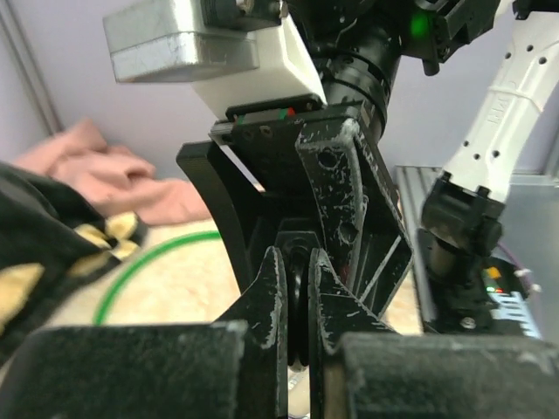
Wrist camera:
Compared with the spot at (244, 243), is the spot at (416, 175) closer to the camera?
no

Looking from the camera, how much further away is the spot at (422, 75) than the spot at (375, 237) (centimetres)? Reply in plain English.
The gap is 46.2 cm.

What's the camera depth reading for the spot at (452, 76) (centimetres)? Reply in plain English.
63.8 cm.

